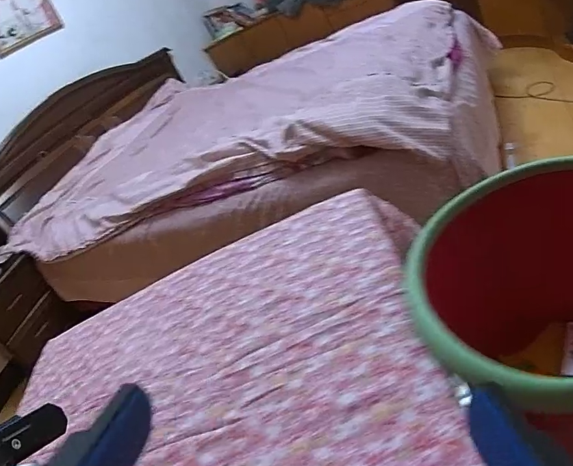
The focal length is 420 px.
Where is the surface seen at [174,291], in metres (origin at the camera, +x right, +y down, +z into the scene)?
(-0.146, 0.075, 0.532)

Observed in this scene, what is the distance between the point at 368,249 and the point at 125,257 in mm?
1135

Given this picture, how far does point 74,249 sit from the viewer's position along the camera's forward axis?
4.940 feet

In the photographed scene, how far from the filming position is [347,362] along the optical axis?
304 mm

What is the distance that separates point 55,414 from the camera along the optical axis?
182mm

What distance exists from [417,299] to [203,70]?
359.6 centimetres

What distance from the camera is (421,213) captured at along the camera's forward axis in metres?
0.81

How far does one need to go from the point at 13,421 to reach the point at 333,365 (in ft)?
0.75

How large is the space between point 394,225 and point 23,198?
2167mm

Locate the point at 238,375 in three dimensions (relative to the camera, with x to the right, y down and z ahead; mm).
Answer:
(-42, 122, 347)

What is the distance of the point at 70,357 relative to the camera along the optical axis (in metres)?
0.54

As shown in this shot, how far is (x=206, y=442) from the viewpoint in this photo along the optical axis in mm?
301

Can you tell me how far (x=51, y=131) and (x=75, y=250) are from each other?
1.17 metres

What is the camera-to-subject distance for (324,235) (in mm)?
469

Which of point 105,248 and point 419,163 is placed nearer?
point 419,163

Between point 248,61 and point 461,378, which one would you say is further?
point 248,61

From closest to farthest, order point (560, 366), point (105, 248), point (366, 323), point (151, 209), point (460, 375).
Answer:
point (460, 375) < point (366, 323) < point (560, 366) < point (151, 209) < point (105, 248)

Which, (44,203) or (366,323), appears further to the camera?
(44,203)

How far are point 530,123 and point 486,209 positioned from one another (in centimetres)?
152.5

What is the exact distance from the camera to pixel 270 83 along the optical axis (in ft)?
5.79

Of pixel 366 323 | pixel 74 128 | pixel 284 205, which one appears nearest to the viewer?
pixel 366 323

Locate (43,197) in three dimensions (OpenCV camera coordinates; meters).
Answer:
(-1.333, -0.223, 2.030)

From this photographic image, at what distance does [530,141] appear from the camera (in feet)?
4.72
